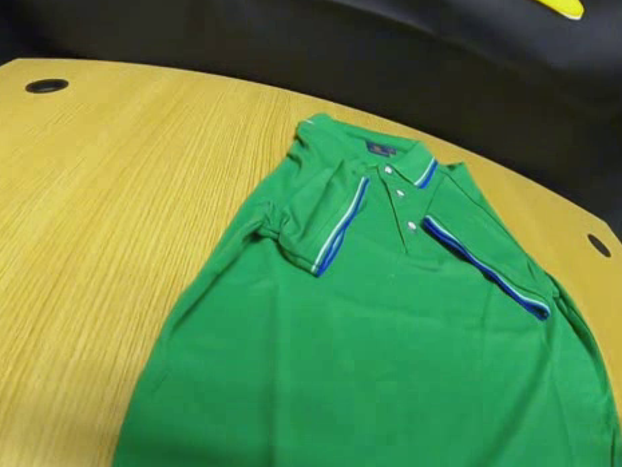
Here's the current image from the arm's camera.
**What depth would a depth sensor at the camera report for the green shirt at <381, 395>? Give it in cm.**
About 22.4 cm.

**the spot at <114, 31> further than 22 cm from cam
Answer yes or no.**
yes

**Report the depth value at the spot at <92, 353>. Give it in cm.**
Approximately 19.0 cm.

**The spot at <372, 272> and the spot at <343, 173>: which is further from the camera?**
Looks like the spot at <343, 173>.

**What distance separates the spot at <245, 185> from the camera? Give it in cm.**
It's 35.8 cm away.

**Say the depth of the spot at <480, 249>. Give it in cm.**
Somewhere near 39.0 cm.

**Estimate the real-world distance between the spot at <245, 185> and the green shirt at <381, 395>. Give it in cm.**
I'd say 22.2 cm.

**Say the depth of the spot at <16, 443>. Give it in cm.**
Somewhere near 13.7 cm.

